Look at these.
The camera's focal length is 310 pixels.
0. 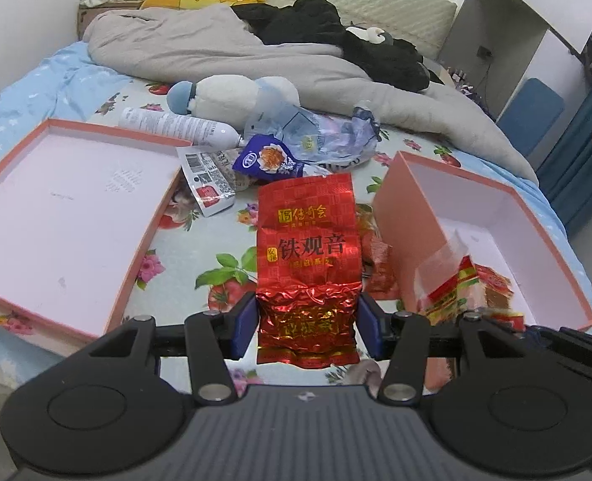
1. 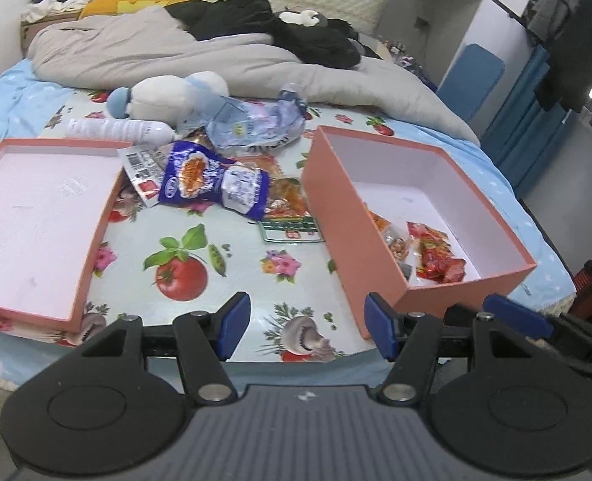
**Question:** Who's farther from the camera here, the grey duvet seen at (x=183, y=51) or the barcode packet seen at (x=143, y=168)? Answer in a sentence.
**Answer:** Between the barcode packet seen at (x=143, y=168) and the grey duvet seen at (x=183, y=51), the one that lies farther from the camera is the grey duvet.

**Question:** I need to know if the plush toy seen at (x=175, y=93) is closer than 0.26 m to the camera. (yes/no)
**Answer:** no

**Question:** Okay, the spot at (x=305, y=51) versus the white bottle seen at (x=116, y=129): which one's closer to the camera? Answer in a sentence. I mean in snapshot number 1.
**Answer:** Of the spot at (x=305, y=51) and the white bottle seen at (x=116, y=129), the lower depth value goes to the white bottle seen at (x=116, y=129).

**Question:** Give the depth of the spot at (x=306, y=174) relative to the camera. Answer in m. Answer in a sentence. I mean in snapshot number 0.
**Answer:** The spot at (x=306, y=174) has a depth from the camera of 0.454 m.

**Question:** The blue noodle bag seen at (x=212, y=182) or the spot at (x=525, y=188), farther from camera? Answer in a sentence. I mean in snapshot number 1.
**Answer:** Of the blue noodle bag seen at (x=212, y=182) and the spot at (x=525, y=188), the more distant from the viewpoint is the spot at (x=525, y=188).

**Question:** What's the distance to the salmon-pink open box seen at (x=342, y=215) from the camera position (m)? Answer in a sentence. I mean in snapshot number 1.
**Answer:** The camera is separated from the salmon-pink open box seen at (x=342, y=215) by 0.438 m.

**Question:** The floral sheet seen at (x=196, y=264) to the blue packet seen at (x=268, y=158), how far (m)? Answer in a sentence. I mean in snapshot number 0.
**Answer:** Measured in 3D, the distance from the floral sheet seen at (x=196, y=264) to the blue packet seen at (x=268, y=158) is 0.202 m.

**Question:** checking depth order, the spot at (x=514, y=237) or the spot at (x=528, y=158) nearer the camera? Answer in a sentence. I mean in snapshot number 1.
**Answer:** Comparing the spot at (x=514, y=237) with the spot at (x=528, y=158), the nearer to the camera is the spot at (x=514, y=237).

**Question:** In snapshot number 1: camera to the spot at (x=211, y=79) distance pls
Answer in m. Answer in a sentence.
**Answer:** The spot at (x=211, y=79) has a depth from the camera of 0.588 m.

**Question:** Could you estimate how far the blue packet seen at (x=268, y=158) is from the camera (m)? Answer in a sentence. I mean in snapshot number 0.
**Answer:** Looking through the camera, the blue packet seen at (x=268, y=158) is about 0.469 m away.

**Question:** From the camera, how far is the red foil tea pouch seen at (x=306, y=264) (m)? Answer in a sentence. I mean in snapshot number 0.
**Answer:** The distance between the lens and the red foil tea pouch seen at (x=306, y=264) is 0.157 m.

